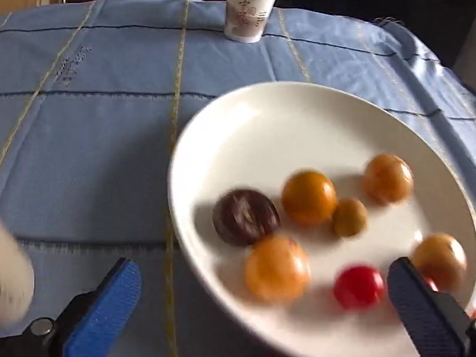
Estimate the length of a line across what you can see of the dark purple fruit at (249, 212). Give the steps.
Physical size ≈ 4.0 cm
Endpoints: (216, 232), (270, 200)
Size in pixels = √((270 - 216)² + (232 - 200)²) = 63 px
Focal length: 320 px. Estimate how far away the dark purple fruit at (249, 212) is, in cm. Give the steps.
Distance = focal length · physical size / size in pixels = 320 · 4.0 / 63 = 20.3 cm
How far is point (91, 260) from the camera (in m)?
0.18
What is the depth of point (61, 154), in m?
0.22
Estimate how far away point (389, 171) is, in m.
0.24
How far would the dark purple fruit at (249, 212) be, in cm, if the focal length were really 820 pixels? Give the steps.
Distance = focal length · physical size / size in pixels = 820 · 4.0 / 63 = 52.1 cm
